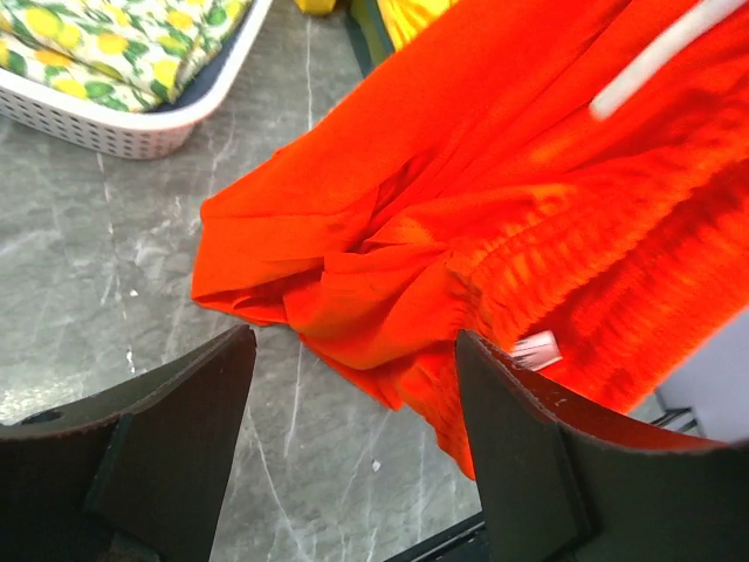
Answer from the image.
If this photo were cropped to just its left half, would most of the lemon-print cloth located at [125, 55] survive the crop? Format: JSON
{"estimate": "yes"}
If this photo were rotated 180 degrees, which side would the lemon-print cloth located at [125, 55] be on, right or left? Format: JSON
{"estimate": "right"}
